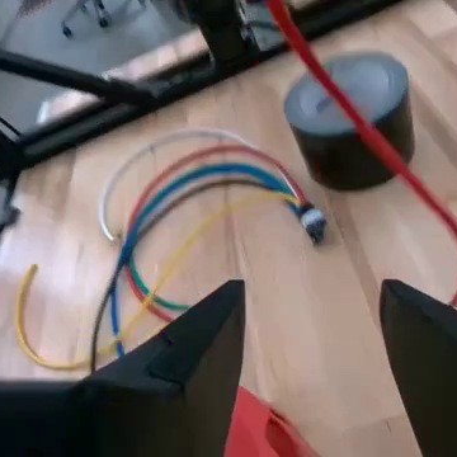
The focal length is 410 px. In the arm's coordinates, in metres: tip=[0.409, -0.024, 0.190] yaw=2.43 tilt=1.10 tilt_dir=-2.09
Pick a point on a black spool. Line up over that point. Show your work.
Black spool: pixel (368, 74)
Going straight down, the gripper lands at: (408, 449)
Offset right in the image ≈ 0.031 m (measured parallel to the ground, though from here the point appears left of the landing spot)
Offset up in the image ≈ 0.269 m
Image right, in the arm's axes = (cos(yaw), sin(yaw)) = (cos(2.43), sin(2.43)) = (-0.757, 0.653)
Image up, in the arm's axes = (-sin(yaw), cos(yaw)) = (-0.653, -0.757)
Move = offset right × image right + offset up × image up = 0.031 × (-0.757, 0.653) + 0.269 × (-0.653, -0.757) = (-0.199, -0.183) m
Goal = tip + move = (0.409, -0.024) + (-0.199, -0.183) = (0.210, -0.207) m
Distance to move = √((-0.199)² + (-0.183)²) = 0.270 m
Lined up before moving (within 0.02 m)? 0.270 ≥ 0.02, so no
